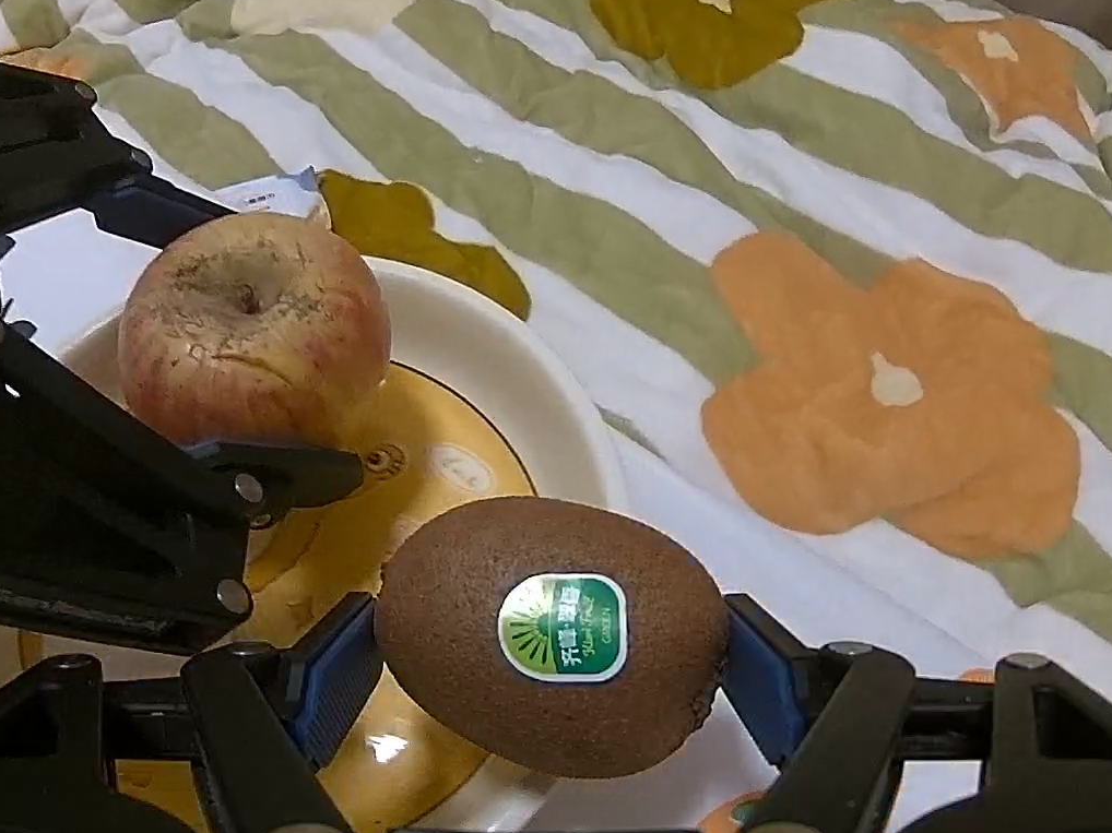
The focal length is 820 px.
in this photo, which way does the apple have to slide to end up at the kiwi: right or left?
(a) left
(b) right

(b) right

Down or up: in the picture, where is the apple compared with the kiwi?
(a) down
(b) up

(b) up

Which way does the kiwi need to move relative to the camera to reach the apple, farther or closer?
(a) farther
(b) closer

(a) farther

